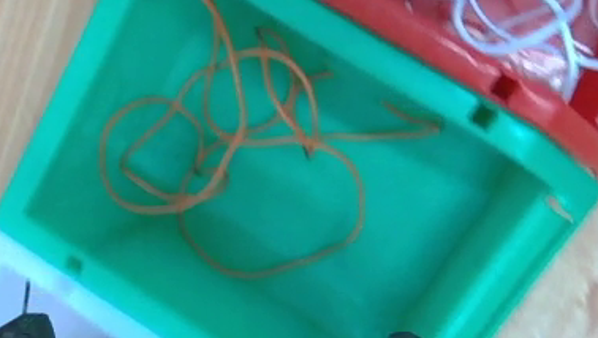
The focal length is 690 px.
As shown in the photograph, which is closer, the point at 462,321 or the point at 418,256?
the point at 462,321

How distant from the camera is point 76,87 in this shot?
0.746ft

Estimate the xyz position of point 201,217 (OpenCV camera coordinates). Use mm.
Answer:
(-44, 22, 302)

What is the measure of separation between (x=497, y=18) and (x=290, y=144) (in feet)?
0.308

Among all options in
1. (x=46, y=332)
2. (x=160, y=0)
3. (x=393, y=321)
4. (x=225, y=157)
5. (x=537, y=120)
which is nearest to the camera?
(x=46, y=332)

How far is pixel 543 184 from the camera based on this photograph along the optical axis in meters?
0.246

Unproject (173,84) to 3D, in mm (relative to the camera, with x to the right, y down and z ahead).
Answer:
(-55, -36, 298)

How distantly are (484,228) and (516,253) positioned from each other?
1.06 inches

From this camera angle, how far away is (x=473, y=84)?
211 mm

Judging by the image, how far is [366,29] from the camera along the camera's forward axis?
8.53 inches

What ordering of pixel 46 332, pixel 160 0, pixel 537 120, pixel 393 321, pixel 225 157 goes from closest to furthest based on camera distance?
pixel 46 332 → pixel 537 120 → pixel 160 0 → pixel 225 157 → pixel 393 321

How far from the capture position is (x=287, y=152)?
0.298m

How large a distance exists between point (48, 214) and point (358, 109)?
133 mm

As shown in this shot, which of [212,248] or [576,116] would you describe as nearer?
[576,116]

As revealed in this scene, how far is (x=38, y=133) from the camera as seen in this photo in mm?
230

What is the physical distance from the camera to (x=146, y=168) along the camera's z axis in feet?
0.970

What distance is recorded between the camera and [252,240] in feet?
0.988

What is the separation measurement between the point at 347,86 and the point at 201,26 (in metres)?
0.066

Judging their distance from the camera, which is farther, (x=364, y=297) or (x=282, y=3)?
(x=364, y=297)

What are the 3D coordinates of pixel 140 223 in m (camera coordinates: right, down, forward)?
(-0.068, 0.023, 0.286)

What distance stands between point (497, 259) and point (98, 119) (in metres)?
0.152

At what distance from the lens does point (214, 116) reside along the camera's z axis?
29.8 cm

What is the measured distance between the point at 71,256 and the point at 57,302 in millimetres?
30
